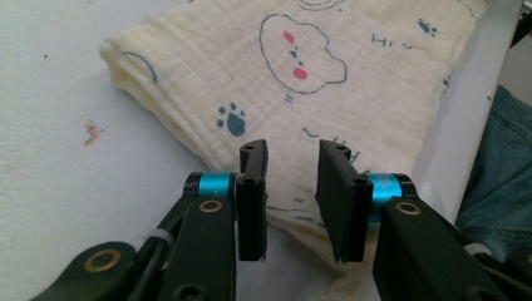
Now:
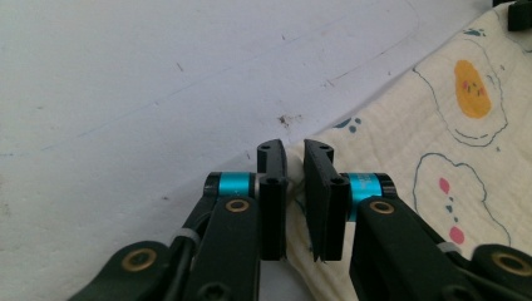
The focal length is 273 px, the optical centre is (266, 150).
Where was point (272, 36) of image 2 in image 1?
out of view
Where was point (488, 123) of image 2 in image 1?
out of view
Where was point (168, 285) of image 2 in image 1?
on the gripper
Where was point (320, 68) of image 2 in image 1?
out of view
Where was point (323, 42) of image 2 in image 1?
out of view
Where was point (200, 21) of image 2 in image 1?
out of view
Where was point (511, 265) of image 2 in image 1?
on the gripper
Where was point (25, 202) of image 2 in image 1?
out of view
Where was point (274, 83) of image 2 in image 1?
out of view
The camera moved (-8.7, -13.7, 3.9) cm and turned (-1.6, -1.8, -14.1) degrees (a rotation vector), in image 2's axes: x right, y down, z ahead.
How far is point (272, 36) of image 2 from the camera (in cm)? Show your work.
In image 1: out of view, so can't triangulate
Estimated depth ≈ 16.1 cm
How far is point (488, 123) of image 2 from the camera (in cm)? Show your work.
In image 1: out of view, so can't triangulate
Estimated depth ≈ 17.6 cm
